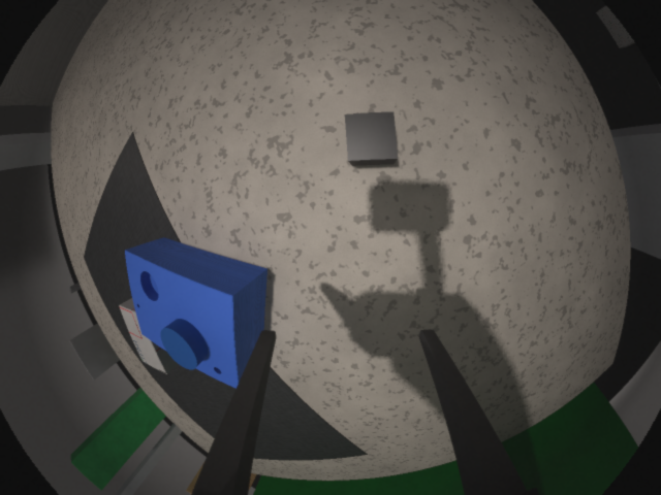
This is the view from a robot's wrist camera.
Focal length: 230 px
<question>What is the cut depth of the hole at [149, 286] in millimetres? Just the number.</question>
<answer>11</answer>
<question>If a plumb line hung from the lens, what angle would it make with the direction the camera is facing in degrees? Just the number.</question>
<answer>18</answer>
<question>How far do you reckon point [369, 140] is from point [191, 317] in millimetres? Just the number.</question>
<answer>155</answer>
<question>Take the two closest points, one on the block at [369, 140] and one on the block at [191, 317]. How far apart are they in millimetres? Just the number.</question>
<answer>93</answer>
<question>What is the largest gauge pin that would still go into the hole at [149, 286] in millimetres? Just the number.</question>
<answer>25</answer>
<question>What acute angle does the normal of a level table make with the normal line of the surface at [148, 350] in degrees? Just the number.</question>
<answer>1</answer>
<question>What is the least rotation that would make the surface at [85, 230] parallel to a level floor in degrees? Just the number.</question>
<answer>1</answer>
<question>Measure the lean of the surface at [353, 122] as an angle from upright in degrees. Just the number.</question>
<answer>90</answer>
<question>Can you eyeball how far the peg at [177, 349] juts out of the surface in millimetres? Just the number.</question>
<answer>14</answer>
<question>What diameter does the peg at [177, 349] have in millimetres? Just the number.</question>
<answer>36</answer>
